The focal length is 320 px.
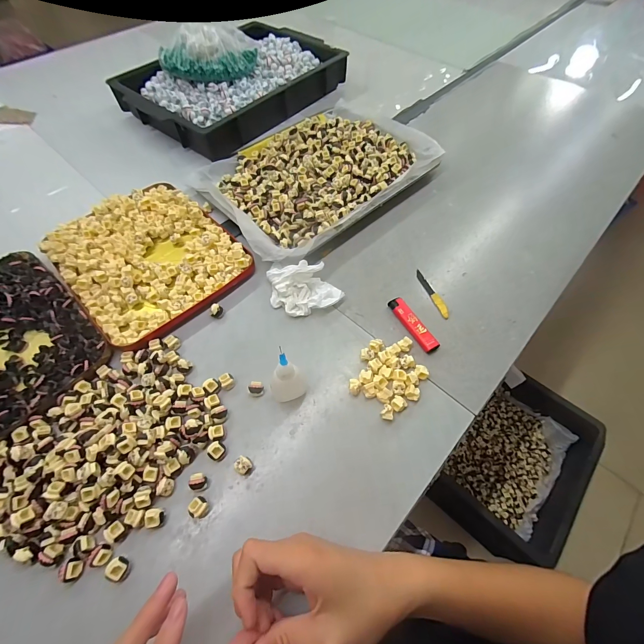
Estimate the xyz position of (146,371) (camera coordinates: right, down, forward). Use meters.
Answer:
(-0.192, 0.054, 0.350)

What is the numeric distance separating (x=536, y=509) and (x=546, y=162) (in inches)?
32.56

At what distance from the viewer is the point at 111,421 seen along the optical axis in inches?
12.35

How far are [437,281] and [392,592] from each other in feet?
1.11

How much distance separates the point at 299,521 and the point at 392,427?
12.5cm

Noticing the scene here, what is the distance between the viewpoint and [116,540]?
0.894 feet

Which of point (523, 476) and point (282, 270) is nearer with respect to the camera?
point (282, 270)

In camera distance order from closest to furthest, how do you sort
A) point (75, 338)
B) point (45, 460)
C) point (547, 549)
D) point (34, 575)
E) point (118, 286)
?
point (34, 575), point (45, 460), point (75, 338), point (118, 286), point (547, 549)

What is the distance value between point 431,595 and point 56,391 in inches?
15.39

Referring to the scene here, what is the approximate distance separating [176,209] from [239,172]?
0.13m

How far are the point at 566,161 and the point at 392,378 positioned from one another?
640 millimetres

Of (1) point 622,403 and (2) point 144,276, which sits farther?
(1) point 622,403

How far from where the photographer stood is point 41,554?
26.2cm

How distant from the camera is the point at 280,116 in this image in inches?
23.57

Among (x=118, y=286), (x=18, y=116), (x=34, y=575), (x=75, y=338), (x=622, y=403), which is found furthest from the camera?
(x=622, y=403)

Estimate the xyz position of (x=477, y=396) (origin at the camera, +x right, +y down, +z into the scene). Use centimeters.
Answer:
(16.8, 8.0, 34.7)

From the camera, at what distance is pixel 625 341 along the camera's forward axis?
1482mm

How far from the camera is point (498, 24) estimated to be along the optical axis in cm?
109.9

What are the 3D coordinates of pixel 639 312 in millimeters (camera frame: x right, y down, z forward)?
(1401, -40, 1412)

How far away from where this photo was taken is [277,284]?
1.324ft

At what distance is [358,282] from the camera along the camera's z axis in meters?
0.42

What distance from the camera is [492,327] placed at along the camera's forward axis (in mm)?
392

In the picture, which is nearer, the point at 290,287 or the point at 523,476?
the point at 290,287
